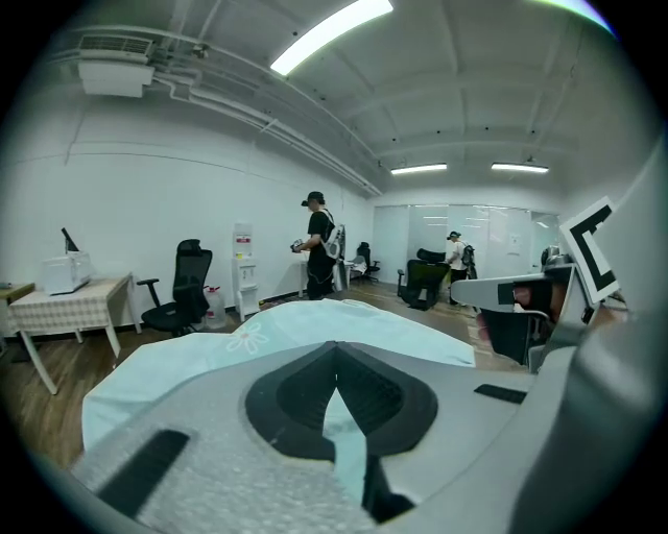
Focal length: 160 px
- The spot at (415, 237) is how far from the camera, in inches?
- 157.5 in.
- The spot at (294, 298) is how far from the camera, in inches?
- 111.3 in.
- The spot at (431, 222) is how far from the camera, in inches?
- 146.3 in.
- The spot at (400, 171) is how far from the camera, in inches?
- 117.2 in.
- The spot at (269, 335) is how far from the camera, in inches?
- 20.0 in.
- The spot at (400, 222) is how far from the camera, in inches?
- 167.1 in.
